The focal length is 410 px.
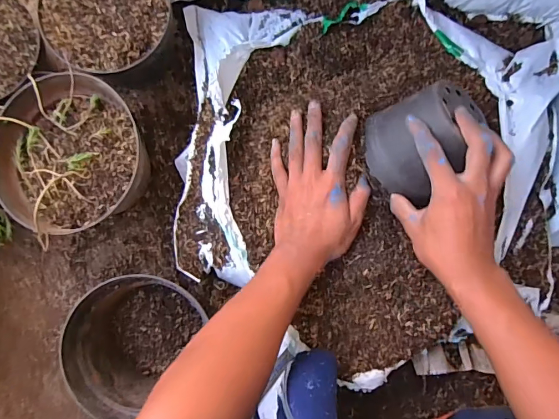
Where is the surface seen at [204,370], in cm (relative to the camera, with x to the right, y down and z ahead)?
(-6.0, 12.9, 32.2)

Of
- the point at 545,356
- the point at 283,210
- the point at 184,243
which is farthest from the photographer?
the point at 184,243

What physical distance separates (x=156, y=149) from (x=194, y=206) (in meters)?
0.128

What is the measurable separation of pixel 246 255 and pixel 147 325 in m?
0.174

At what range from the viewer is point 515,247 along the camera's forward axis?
525mm

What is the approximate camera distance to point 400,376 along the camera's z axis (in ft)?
1.865

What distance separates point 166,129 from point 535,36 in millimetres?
534

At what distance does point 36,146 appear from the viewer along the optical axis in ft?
1.592

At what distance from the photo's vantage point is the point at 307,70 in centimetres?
53.8

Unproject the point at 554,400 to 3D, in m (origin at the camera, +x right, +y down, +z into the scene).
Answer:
(0.227, 0.159, 0.343)

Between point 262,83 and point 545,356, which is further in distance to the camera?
point 262,83

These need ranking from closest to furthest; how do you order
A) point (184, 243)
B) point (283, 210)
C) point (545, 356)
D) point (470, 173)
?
point (545, 356) → point (470, 173) → point (283, 210) → point (184, 243)

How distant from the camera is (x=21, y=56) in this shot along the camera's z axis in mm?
497

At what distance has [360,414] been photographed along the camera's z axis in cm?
57.1

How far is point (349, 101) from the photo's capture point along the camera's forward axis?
503mm

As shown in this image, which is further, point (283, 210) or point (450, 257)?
point (283, 210)

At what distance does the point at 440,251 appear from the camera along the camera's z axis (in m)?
0.415

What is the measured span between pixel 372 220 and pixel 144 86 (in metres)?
0.378

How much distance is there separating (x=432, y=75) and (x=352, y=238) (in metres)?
0.227

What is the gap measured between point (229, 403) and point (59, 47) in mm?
446

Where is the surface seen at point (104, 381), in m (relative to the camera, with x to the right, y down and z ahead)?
(-0.215, 0.211, 0.490)

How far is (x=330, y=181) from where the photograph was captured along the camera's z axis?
17.82 inches

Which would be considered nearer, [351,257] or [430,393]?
[351,257]
